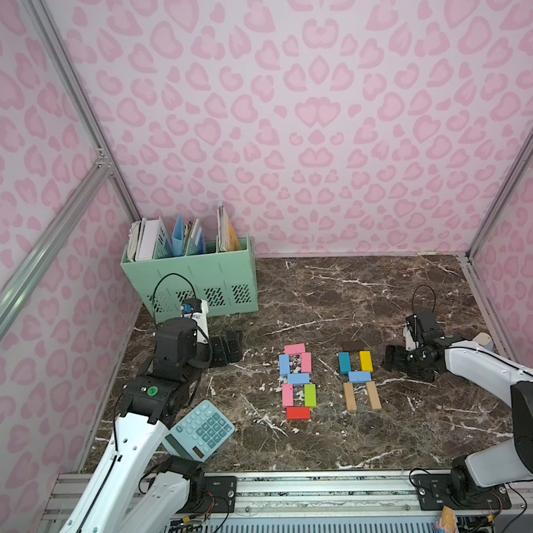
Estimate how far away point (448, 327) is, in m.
1.036
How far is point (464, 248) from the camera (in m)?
1.268
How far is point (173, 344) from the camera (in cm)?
53.5
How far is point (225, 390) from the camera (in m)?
0.915
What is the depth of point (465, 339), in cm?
67.0
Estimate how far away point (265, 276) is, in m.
1.180
